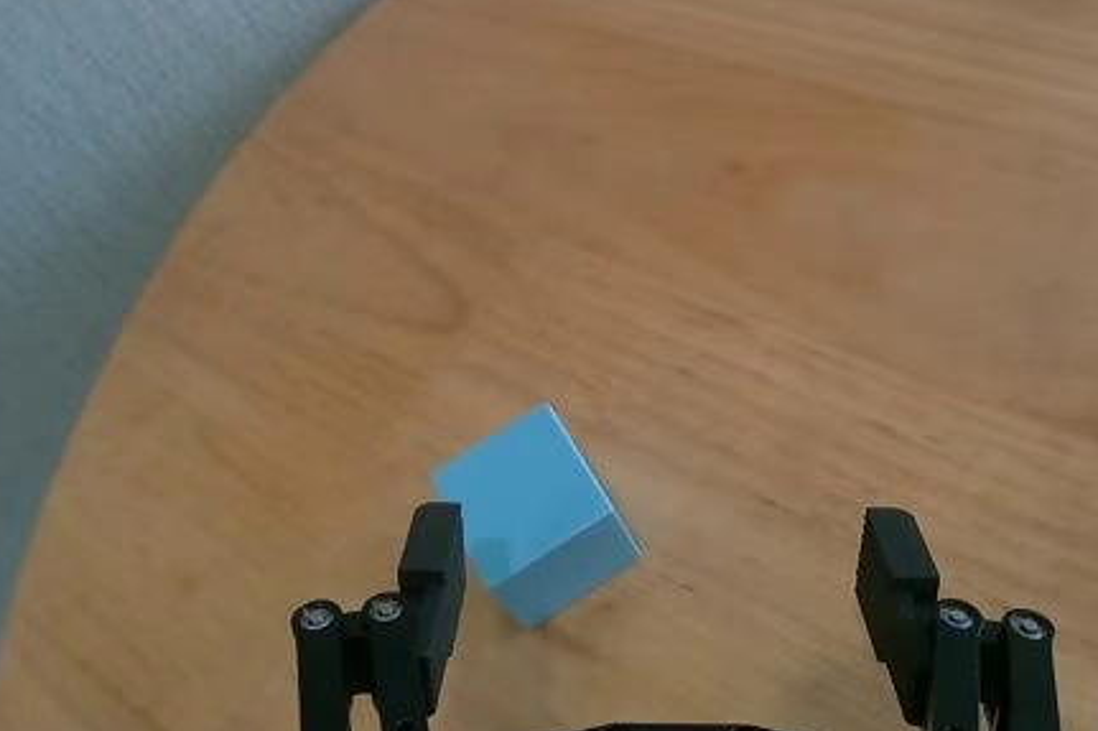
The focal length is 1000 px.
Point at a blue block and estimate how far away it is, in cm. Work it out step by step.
Pixel: (546, 533)
Endpoints: (486, 441), (582, 595)
Apparent span = √((582 − 486)² + (595 − 441)²) = 181 px
True span ≈ 3.9 cm
Distance from the camera = focal length × true span ÷ apparent span = 1000 × 3.9 ÷ 181 = 21.5 cm
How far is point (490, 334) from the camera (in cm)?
26.5
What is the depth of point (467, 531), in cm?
20.3
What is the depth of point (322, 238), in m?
0.296
